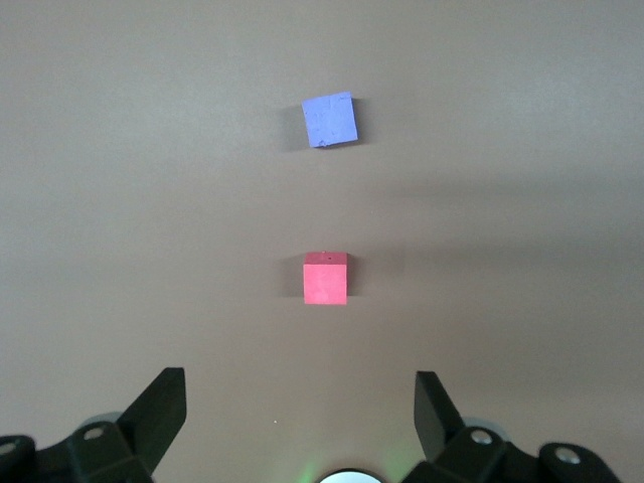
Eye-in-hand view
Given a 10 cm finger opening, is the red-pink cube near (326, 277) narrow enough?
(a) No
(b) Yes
b
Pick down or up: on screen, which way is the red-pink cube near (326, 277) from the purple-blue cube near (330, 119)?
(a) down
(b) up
a
